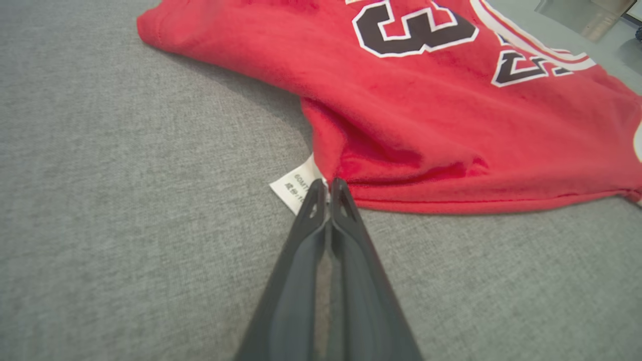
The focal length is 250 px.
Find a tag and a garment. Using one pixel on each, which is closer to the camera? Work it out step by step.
Tag: at (291, 187), depth ≈ 10.1 cm
Garment: at (473, 122), depth ≈ 13.7 cm
Comparison: 10.1 < 13.7
Closer to the camera: tag
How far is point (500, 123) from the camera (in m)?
0.14
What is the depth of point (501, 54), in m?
0.15
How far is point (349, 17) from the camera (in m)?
0.16
